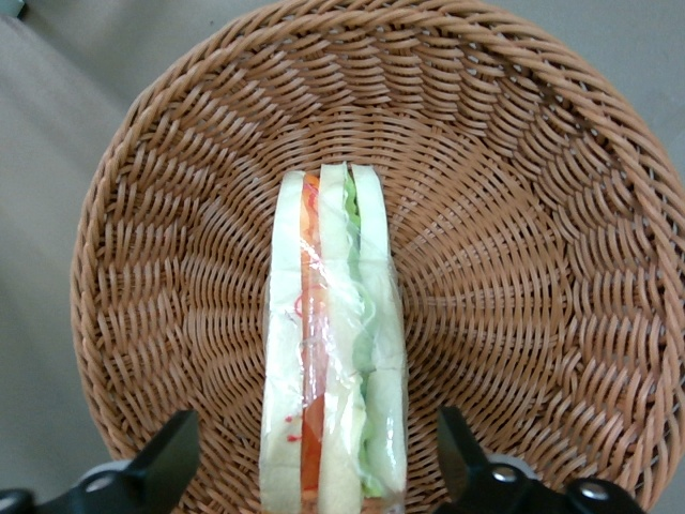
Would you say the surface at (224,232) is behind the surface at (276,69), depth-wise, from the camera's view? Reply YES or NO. YES.
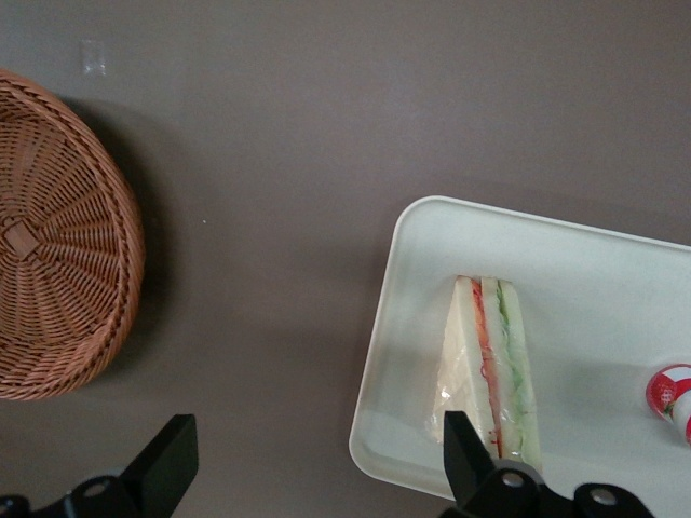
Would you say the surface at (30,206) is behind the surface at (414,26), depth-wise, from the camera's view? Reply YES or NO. YES.
